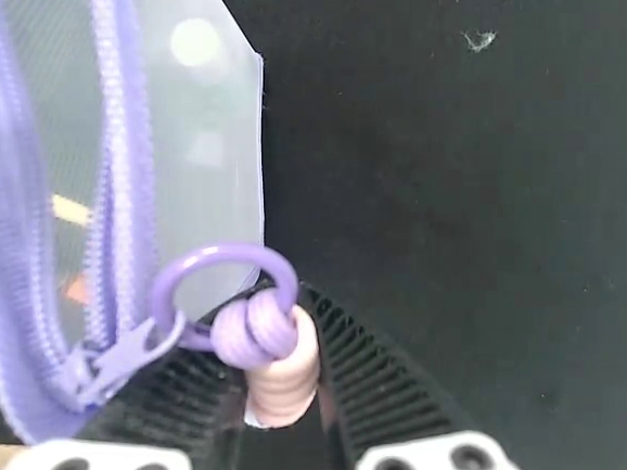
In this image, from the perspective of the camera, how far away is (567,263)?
0.347 metres

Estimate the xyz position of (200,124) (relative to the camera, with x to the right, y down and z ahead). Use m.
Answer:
(-0.064, -0.063, 0.280)

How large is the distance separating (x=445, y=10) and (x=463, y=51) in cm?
2.9

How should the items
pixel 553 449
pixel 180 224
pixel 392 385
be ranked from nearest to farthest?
1. pixel 392 385
2. pixel 180 224
3. pixel 553 449

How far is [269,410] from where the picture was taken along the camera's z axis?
4.40 inches

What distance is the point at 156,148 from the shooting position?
10.78 inches

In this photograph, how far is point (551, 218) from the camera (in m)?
0.342

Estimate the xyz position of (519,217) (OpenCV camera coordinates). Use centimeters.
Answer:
(14.0, -1.2, 33.6)

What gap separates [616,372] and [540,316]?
8.2cm

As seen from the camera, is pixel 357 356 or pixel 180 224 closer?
pixel 357 356

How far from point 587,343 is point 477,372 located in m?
0.090

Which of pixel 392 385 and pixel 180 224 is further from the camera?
pixel 180 224

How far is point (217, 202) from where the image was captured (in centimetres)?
28.5

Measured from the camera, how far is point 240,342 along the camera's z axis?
9.9cm

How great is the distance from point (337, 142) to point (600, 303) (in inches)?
8.89

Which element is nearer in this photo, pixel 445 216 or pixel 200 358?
pixel 200 358

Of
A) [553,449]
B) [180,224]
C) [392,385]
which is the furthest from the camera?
[553,449]

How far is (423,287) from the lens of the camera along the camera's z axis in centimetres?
32.1

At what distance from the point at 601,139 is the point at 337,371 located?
1.094 ft

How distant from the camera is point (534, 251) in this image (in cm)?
34.0

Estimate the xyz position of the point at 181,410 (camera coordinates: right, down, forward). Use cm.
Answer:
(-2.4, 3.2, 8.9)

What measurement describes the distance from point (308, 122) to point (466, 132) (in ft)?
0.351

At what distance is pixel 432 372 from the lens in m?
0.327
